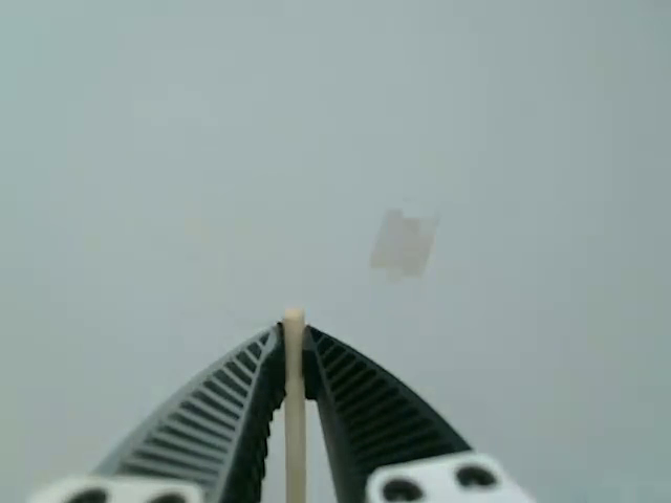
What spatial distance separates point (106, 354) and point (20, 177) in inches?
5.70

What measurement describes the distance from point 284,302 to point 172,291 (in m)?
0.091

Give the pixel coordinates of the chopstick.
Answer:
[295, 398]

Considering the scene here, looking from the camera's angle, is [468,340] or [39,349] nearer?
[39,349]

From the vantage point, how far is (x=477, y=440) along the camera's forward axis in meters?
0.471

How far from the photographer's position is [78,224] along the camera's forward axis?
356mm

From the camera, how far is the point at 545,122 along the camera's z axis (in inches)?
18.03

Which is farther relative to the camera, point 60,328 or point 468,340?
point 468,340

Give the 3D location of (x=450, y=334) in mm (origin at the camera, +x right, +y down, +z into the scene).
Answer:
(110, 75, 451)

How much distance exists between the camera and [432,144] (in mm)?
428

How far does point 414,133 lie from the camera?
423 mm

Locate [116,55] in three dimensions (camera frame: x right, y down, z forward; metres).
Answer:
(-0.163, -0.151, 0.355)

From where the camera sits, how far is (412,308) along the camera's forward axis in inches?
17.22

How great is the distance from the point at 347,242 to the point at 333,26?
0.181 metres

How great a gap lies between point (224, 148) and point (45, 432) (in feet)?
0.850

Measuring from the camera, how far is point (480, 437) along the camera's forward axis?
47.1 centimetres

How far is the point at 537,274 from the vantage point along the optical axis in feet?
1.544
